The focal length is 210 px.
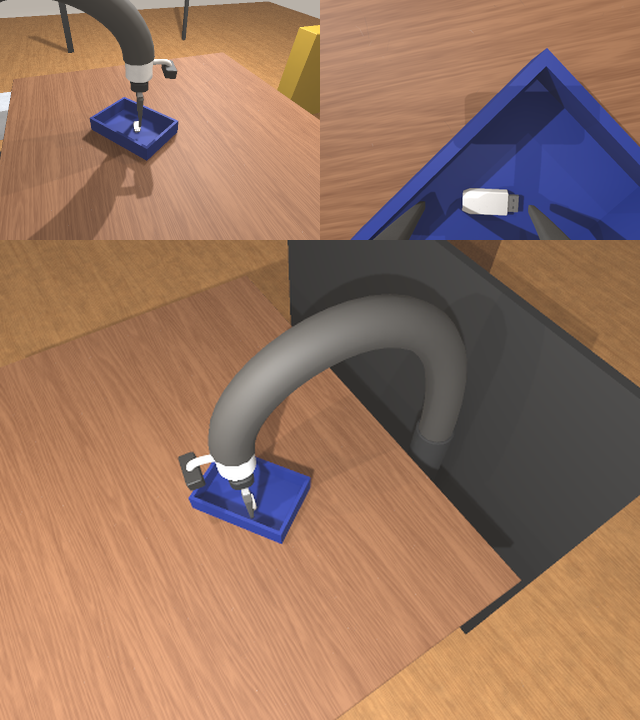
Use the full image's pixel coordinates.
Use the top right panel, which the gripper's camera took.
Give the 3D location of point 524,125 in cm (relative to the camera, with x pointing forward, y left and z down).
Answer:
(17.1, -3.6, 0.4)

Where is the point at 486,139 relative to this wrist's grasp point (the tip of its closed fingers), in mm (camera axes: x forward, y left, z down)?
(20, -7, -48)

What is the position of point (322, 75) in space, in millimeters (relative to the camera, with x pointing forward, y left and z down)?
(172, 130, -37)

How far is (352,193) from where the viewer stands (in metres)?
0.183

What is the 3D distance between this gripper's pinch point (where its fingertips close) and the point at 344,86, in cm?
14.6

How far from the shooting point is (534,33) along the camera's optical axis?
0.543ft

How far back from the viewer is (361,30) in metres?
0.167

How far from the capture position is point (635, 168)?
144mm

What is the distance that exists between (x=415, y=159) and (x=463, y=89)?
0.238 ft

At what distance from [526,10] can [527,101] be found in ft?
0.234

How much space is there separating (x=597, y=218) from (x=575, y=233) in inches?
0.90

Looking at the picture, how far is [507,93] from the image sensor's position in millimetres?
129

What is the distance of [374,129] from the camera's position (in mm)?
176

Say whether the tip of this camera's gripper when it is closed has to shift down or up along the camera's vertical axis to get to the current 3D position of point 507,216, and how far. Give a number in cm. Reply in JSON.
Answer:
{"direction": "down", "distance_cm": 2.0}

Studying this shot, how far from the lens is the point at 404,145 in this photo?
0.177 m

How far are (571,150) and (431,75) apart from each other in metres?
0.132

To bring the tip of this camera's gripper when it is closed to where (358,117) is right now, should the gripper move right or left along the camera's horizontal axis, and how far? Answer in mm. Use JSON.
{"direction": "left", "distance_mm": 100}

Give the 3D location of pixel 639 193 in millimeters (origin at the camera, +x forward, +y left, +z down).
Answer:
(169, -130, 60)

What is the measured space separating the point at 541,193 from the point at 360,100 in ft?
0.565

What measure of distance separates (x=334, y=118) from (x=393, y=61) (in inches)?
2.78

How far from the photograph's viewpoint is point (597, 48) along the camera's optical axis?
6.54 inches

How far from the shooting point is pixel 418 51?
0.553ft
